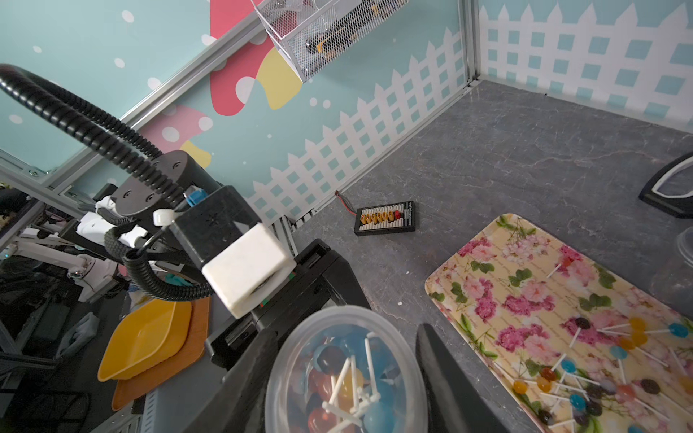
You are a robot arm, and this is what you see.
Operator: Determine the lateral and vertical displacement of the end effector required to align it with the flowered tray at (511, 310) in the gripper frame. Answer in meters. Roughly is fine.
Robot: 0.26 meters right, then 0.21 meters down.
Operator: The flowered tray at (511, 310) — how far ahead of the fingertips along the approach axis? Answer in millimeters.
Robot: 210 millimeters.
